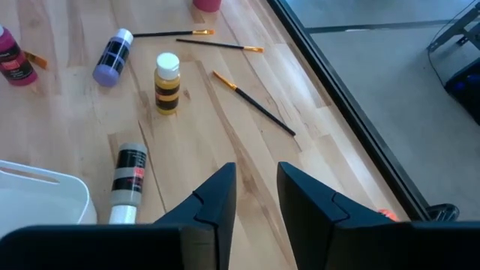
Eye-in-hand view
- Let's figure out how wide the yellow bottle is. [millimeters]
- 32mm
